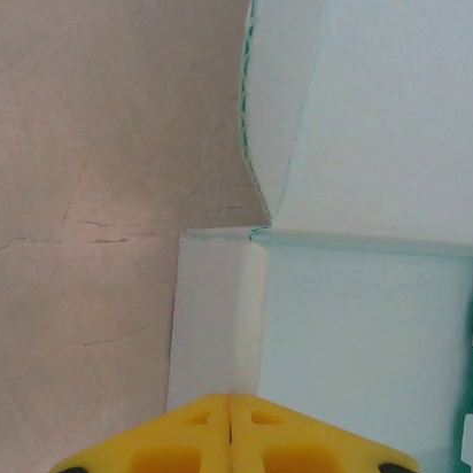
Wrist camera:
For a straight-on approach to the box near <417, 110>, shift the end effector 4.3 centimetres right and 5.6 centimetres up.
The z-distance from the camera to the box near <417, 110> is 10.3 centimetres.
